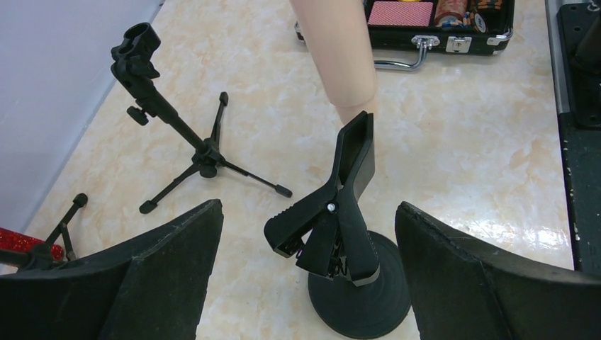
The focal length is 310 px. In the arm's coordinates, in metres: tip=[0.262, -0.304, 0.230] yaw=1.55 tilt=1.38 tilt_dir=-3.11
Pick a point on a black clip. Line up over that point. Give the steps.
Black clip: pixel (336, 254)
Where the gripper would land: (305, 209)
Gap right in the picture ≈ 0.015 m
Gap up in the picture ≈ -0.023 m
Picture right, in the arm's axes = (cos(yaw), sin(yaw)) = (cos(1.55), sin(1.55)) = (0.021, 1.000)
Picture up, in the arm's axes = (-sin(yaw), cos(yaw)) = (-1.000, 0.021)
Move = gap right · picture right + gap up · picture up = 0.015 · (0.021, 1.000) + (-0.023) · (-1.000, 0.021) = (0.023, 0.015) m
New position = tip + move = (0.262, -0.304) + (0.023, 0.015) = (0.285, -0.289) m
Length of the move = √(0.023² + 0.015²) = 0.027 m
Lined up to begin with (within 0.02 m)? 0.027 ≥ 0.02, so no
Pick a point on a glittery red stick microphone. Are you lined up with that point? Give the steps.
Glittery red stick microphone: pixel (18, 242)
Where the gripper would land: (305, 209)
Gap right in the picture ≈ -0.400 m
Gap up in the picture ≈ 0.045 m (measured in the arm's xy plane; from this camera angle, the point appears below the landing spot)
Picture right, in the arm's axes = (cos(yaw), sin(yaw)) = (cos(1.55), sin(1.55)) = (0.021, 1.000)
Picture up, in the arm's axes = (-sin(yaw), cos(yaw)) = (-1.000, 0.021)
Move = gap right · picture right + gap up · picture up = -0.400 · (0.021, 1.000) + 0.045 · (-1.000, 0.021) = (-0.053, -0.399) m
New position = tip + move = (0.262, -0.304) + (-0.053, -0.399) = (0.209, -0.703) m
Length of the move = √((-0.053)² + (-0.399)²) = 0.403 m
Lined up (within 0.02 m)? 0.403 ≥ 0.02, so no
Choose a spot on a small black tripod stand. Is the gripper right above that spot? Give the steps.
Small black tripod stand: pixel (132, 69)
Where the gripper would land: (305, 209)
Gap right in the picture ≈ -0.163 m
Gap up in the picture ≈ 0.154 m
Picture right, in the arm's axes = (cos(yaw), sin(yaw)) = (cos(1.55), sin(1.55)) = (0.021, 1.000)
Picture up, in the arm's axes = (-sin(yaw), cos(yaw)) = (-1.000, 0.021)
Move = gap right · picture right + gap up · picture up = -0.163 · (0.021, 1.000) + 0.154 · (-1.000, 0.021) = (-0.157, -0.160) m
New position = tip + move = (0.262, -0.304) + (-0.157, -0.160) = (0.105, -0.464) m
Length of the move = √((-0.157)² + (-0.160)²) = 0.224 m
Lined up (within 0.02 m)? 0.224 ≥ 0.02, so no
